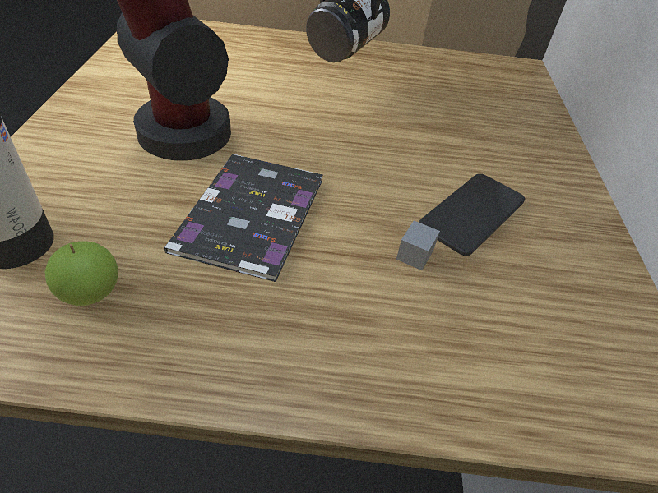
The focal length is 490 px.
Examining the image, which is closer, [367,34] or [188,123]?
[188,123]

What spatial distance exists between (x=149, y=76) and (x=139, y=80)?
26.6cm

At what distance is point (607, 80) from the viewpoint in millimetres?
745

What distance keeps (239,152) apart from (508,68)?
60.0 cm

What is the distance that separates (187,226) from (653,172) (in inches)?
22.73

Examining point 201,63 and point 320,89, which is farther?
point 320,89

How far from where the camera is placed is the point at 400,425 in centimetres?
43.2

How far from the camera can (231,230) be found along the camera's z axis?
0.57m

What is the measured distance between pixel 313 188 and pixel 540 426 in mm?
377

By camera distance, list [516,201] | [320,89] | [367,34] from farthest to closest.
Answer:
[320,89] → [367,34] → [516,201]

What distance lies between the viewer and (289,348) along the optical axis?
1.567ft

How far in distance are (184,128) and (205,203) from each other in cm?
13.4

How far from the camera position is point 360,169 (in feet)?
2.28

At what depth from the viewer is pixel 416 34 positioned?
1.00m

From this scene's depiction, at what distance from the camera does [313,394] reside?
0.45m

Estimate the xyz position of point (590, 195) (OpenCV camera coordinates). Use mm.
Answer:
(374, -72, 694)

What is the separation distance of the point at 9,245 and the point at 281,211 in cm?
29.2

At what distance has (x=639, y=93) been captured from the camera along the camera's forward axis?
0.66m

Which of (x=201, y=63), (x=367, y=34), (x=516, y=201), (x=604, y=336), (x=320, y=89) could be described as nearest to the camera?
(x=604, y=336)

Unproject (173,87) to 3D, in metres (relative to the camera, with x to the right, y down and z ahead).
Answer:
(-0.192, -0.196, 0.599)

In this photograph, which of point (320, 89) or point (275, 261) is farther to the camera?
point (320, 89)

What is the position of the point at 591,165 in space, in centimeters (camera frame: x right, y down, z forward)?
(40.5, -12.5, 74.9)

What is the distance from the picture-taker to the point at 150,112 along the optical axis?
68.9cm
